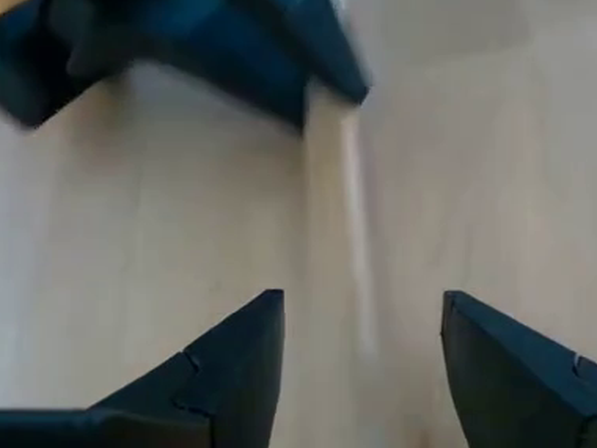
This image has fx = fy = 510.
[request] how far away is the surface at (300,341) from the camera in this shot
Measure in centimetres. No need to be exact. Number only.
[reply] 15
[request] The surface at (300,341) to the surface at (538,263), how far? Measure in centimetres. No need to be exact. Number only.
[reply] 7
[request] Looking at this photo, what's the depth of the surface at (29,236)? Measure in centimetres. No need to be exact. Number only.
[reply] 21
